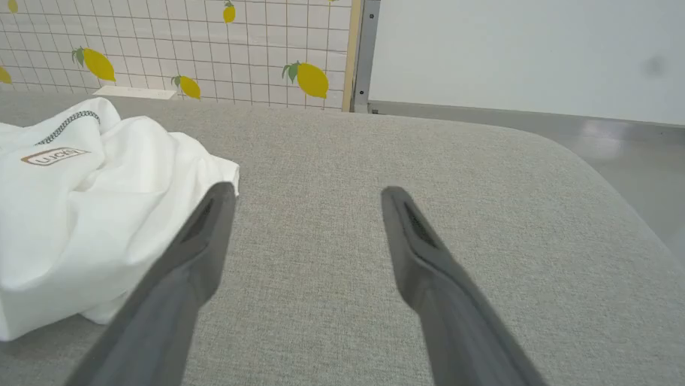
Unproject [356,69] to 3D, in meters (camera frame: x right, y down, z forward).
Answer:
(0.038, -0.338, 1.004)

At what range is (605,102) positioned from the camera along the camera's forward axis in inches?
42.49

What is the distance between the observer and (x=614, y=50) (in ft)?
3.244

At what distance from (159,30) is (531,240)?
88.1 cm

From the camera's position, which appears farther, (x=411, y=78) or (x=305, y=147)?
(x=411, y=78)

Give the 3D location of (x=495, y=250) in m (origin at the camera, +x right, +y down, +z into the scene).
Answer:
(0.113, 0.042, 0.297)

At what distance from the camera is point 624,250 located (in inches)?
12.74

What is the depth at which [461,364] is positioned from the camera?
0.070 meters

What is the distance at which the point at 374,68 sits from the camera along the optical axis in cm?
103.2

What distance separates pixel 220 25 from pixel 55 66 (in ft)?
1.646

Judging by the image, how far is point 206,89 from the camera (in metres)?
0.905

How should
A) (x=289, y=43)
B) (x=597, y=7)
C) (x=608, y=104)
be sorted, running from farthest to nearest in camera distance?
(x=608, y=104)
(x=597, y=7)
(x=289, y=43)

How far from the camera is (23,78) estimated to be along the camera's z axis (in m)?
0.904

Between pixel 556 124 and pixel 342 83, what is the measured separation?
0.659m

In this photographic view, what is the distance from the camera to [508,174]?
38.3 cm

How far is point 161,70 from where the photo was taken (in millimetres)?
876

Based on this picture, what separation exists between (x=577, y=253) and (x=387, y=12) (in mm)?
810

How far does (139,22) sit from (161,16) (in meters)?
0.065

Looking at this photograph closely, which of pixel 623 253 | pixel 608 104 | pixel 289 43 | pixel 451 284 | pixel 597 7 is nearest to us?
pixel 451 284

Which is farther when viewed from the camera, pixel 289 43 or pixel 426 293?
pixel 289 43

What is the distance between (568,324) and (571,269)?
0.053 m

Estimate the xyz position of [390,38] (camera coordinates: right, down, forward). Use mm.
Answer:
(129, -411, 979)

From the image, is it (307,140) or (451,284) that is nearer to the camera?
(451,284)
